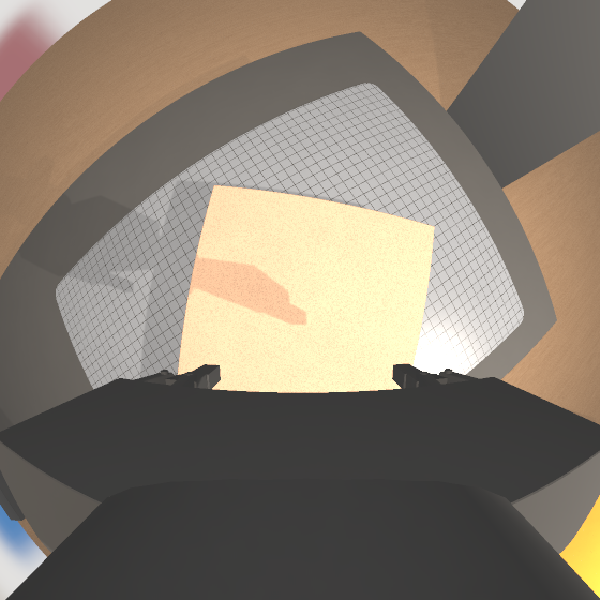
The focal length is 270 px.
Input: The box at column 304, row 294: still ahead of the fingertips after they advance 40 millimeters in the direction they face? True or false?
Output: True.
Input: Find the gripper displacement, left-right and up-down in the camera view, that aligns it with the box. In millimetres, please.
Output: 1 millimeter to the left, then 48 millimeters up.
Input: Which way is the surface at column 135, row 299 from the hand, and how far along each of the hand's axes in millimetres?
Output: 223 millimeters to the left, then 42 millimeters up, then 145 millimeters forward.
